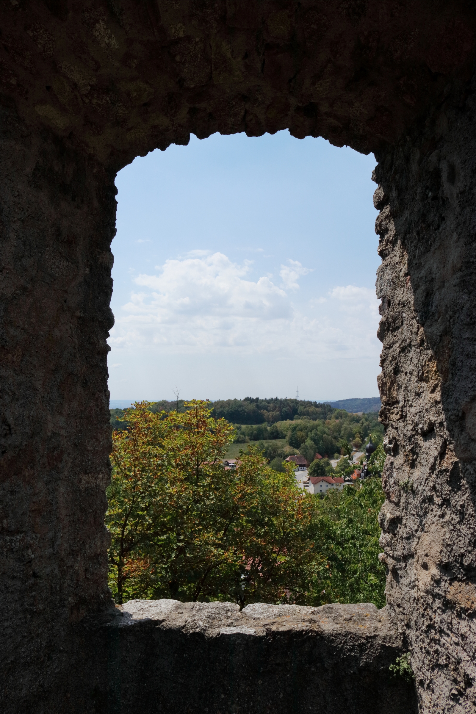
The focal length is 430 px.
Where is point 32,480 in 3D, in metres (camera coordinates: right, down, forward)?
(-0.96, 0.58, 2.04)

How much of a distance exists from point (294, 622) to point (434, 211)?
2052 millimetres

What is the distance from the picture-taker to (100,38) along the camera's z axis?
1.79 meters

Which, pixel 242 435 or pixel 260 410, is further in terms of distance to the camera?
pixel 260 410

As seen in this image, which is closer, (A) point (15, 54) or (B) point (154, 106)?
(A) point (15, 54)

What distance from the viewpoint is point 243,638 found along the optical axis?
208 cm

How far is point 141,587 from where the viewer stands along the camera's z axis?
20.7 ft

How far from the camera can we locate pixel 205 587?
7.25m

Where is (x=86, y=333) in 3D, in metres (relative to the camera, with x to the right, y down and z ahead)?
(-0.82, -0.13, 2.36)

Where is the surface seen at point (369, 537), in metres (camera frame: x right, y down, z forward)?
(2.12, 2.92, 7.01)

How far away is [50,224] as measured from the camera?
7.07 ft

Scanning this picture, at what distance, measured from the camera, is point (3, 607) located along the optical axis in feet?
6.18

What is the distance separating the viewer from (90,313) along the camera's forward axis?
238 cm

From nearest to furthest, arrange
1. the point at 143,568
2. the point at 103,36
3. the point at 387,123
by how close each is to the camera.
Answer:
the point at 103,36 < the point at 387,123 < the point at 143,568

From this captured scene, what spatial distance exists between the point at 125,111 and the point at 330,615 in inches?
108

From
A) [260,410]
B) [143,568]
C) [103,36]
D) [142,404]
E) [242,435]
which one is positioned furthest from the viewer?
[260,410]

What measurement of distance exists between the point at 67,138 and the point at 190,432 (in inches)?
256

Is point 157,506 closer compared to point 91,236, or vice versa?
point 91,236

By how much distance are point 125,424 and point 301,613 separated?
25.0 feet

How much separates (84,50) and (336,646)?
9.48 ft

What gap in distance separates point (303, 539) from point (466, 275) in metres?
9.14

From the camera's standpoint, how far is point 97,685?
2.14 m

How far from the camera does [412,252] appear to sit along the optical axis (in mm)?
2076
